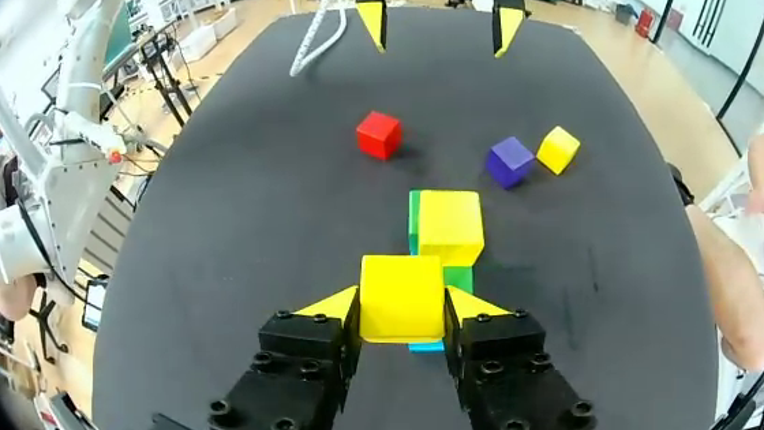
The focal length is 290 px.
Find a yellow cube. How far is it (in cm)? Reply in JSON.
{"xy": [450, 216], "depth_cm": 13.7}
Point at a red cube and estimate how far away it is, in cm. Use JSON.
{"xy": [378, 130], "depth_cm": 25.7}
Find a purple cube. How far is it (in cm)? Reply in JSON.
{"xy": [508, 161], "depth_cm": 23.9}
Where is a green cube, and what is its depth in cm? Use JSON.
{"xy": [460, 277], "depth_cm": 14.9}
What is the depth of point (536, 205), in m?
0.245
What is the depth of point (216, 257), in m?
0.208
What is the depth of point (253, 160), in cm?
27.3
